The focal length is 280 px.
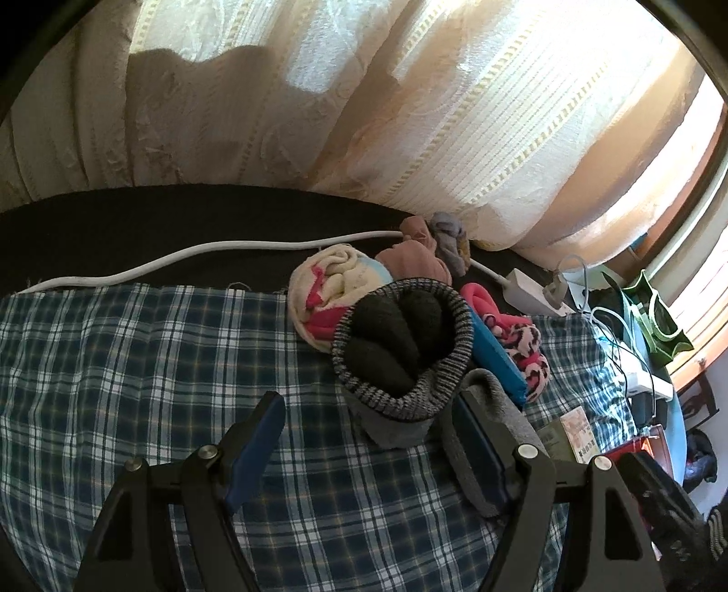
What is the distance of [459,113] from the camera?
17.4 cm

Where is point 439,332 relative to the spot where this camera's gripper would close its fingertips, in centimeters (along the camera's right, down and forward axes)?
(2.9, -3.0, -2.0)

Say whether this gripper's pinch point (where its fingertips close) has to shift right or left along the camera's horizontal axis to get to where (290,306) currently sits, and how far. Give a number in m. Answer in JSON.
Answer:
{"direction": "left", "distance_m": 0.047}

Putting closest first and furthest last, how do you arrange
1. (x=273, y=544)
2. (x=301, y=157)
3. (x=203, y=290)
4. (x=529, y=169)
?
(x=273, y=544) < (x=203, y=290) < (x=529, y=169) < (x=301, y=157)

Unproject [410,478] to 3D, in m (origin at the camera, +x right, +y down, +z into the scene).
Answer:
(0.026, 0.096, 0.147)

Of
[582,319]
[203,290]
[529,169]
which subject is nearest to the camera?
[203,290]

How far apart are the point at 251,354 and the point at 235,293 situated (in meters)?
0.049

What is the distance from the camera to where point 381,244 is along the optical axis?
27.2 cm

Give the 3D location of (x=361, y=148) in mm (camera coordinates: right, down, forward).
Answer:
(-6, -168, 239)

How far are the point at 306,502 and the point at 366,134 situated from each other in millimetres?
300

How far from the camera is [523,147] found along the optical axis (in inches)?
7.13

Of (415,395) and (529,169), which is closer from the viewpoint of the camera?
(415,395)

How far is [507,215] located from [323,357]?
0.247m

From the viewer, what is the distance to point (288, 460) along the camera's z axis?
131 millimetres

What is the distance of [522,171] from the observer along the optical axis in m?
0.202

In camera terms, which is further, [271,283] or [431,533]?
[271,283]

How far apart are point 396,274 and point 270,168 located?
0.183 m

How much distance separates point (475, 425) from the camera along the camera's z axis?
8.7 centimetres

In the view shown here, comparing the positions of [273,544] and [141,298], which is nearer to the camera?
[273,544]

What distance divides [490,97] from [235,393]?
0.280 metres

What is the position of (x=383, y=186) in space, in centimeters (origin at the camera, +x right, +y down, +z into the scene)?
(1.6, -13.6, 26.5)

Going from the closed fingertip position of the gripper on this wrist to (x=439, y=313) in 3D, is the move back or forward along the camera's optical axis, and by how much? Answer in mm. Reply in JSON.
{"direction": "back", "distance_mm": 20}

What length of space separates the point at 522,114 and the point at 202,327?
290 millimetres

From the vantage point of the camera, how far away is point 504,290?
0.313 meters

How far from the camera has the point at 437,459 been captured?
0.161 meters

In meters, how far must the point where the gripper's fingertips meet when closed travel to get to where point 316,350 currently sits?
0.061

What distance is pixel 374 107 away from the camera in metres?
0.211
